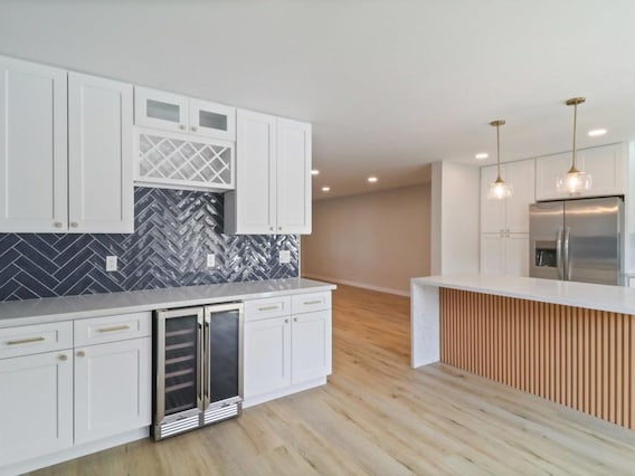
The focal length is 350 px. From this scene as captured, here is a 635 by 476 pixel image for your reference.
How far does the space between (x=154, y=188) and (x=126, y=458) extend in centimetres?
183

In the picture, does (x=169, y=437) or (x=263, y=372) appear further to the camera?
(x=263, y=372)

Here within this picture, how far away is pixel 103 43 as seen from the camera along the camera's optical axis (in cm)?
189

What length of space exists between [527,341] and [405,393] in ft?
3.75

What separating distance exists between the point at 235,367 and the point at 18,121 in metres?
2.07

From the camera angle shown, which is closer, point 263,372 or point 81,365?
point 81,365

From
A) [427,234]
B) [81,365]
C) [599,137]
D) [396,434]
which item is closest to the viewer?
[81,365]

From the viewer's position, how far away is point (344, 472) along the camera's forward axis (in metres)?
1.96

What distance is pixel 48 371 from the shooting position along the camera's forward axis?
1.90 meters

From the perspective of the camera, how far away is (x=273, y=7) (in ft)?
5.35

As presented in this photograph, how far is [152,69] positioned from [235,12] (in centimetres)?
85

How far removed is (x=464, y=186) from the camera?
5.20m

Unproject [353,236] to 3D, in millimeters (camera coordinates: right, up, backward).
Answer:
(915, 42, -8942)

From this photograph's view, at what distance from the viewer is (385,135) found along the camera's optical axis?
3.70 meters

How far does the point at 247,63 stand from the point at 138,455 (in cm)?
247

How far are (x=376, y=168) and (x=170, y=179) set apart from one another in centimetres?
354

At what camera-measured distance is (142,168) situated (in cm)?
245

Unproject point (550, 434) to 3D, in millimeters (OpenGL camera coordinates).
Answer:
(1544, -1303, -2368)

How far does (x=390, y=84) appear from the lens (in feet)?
8.08

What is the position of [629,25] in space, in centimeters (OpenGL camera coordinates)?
(157, 107, -180)

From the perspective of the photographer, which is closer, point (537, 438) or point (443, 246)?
point (537, 438)

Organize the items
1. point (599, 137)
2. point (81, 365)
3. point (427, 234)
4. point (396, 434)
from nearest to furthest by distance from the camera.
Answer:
1. point (81, 365)
2. point (396, 434)
3. point (599, 137)
4. point (427, 234)

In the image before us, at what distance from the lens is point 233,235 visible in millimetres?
3065
